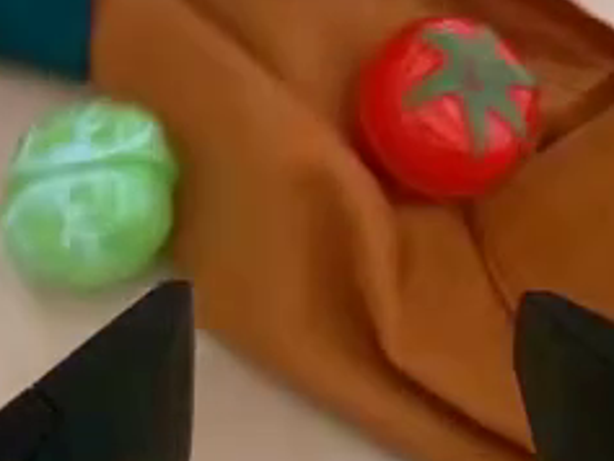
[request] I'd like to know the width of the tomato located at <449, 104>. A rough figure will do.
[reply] 54 mm
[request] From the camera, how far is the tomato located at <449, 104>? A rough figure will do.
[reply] 239 mm
